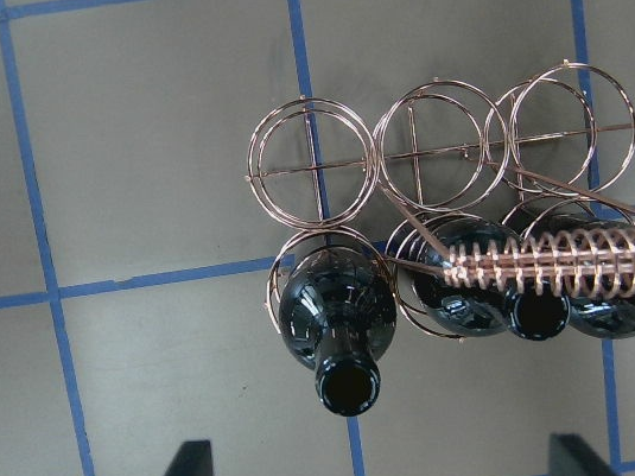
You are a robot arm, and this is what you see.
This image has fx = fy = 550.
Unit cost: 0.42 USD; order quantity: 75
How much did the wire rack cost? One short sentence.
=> The photo doesn't show what the rack cost.
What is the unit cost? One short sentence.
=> The unit cost is 0.42 USD.
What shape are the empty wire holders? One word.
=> Round
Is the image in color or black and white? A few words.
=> In color
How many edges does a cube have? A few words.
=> Twelve edges
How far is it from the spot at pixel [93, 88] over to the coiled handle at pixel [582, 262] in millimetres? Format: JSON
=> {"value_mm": 432}
